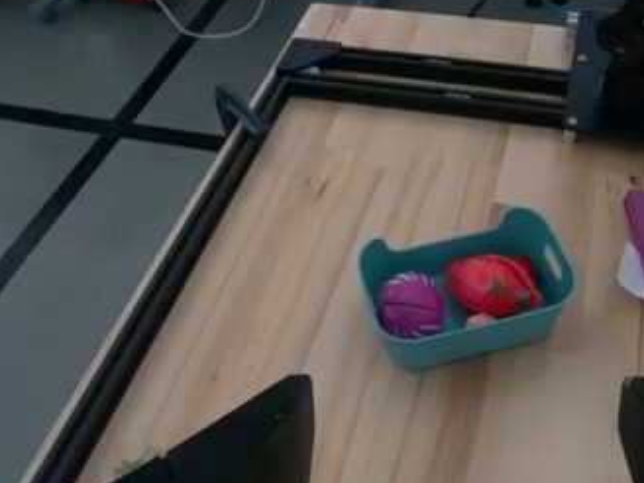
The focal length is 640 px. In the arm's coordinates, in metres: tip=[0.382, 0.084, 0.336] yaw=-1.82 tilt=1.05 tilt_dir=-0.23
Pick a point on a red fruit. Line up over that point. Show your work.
Red fruit: at (493, 285)
Spot straight below the gripper: below the picture
Offset right in the picture ~ 0.043 m
Offset up in the picture ~ 0.268 m
Picture right, in the arm's axes = (cos(yaw), sin(yaw)) = (cos(-1.82), sin(-1.82)) = (-0.247, -0.969)
Picture up, in the arm's axes = (-sin(yaw), cos(yaw)) = (0.969, -0.247)
Move = offset right * picture right + offset up * picture up = 0.043 * (-0.247, -0.969) + 0.268 * (0.969, -0.247) = (0.249, -0.108) m
Goal = tip + move = (0.382, 0.084) + (0.249, -0.108) = (0.631, -0.024) m
Length of the move = sqrt(0.249**2 + (-0.108)**2) = 0.271 m
Lined up before the move (within 0.02 m)? 0.271 >= 0.02, so no
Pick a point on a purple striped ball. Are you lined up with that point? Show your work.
Purple striped ball: at (411, 303)
Spot straight below the gripper: below the picture
Offset right in the picture ~ -0.020 m
Offset up in the picture ~ 0.253 m
Picture right, in the arm's axes = (cos(yaw), sin(yaw)) = (cos(-1.82), sin(-1.82)) = (-0.247, -0.969)
Picture up, in the arm's axes = (-sin(yaw), cos(yaw)) = (0.969, -0.247)
Move = offset right * picture right + offset up * picture up = -0.020 * (-0.247, -0.969) + 0.253 * (0.969, -0.247) = (0.250, -0.043) m
Goal = tip + move = (0.382, 0.084) + (0.250, -0.043) = (0.632, 0.041) m
Length of the move = sqrt(0.250**2 + (-0.043)**2) = 0.254 m
Lined up (within 0.02 m)? 0.254 >= 0.02, so no
